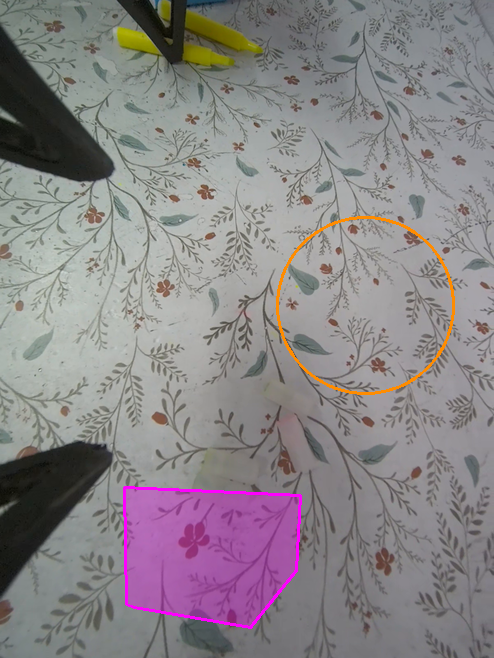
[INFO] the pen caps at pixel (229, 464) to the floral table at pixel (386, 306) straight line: 185 millimeters
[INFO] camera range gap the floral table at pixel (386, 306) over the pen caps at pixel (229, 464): 54 millimeters
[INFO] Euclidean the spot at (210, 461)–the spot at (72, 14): 482 millimeters
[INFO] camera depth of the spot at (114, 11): 302 millimeters
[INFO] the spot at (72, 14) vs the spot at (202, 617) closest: The spot at (202, 617)
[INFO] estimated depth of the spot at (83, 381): 205 millimeters
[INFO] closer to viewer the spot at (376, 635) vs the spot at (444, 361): The spot at (376, 635)
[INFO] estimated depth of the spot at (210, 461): 199 millimeters
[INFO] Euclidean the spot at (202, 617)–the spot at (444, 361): 254 millimeters
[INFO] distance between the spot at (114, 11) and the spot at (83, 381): 420 millimeters
